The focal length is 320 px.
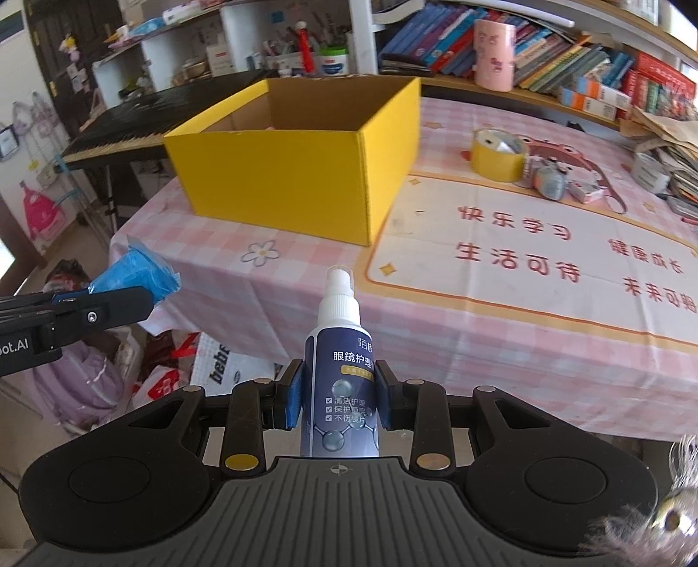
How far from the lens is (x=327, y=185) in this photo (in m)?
0.27

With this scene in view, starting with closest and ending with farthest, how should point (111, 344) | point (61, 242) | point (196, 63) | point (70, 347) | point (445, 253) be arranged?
point (445, 253)
point (70, 347)
point (196, 63)
point (111, 344)
point (61, 242)

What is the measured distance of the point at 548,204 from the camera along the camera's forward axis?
0.33 metres

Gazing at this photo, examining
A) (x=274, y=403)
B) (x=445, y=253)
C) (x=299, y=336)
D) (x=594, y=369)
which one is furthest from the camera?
(x=299, y=336)

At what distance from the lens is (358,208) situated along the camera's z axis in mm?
276

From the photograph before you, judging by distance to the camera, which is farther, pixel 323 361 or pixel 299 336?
pixel 299 336

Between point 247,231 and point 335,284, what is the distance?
223mm

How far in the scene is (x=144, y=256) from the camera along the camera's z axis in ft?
0.52

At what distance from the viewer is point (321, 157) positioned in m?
0.25

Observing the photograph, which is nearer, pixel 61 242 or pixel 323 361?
pixel 323 361

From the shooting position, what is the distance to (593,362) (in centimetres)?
20.3

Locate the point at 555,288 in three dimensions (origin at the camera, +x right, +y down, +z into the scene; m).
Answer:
(0.201, -0.001, 0.250)

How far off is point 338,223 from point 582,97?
66.8 cm

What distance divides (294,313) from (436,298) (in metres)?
0.14

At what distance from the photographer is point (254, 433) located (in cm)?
6.6

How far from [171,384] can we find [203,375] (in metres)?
0.20

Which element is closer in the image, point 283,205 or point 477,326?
point 477,326

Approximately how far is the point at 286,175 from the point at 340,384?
0.713 ft

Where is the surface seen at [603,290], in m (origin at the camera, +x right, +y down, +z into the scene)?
(0.262, 0.001, 0.241)

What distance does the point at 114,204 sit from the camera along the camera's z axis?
1.13 meters

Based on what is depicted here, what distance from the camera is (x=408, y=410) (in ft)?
0.30

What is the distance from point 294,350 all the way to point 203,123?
0.30 metres

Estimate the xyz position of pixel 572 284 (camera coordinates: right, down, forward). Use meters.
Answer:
(0.224, -0.005, 0.251)
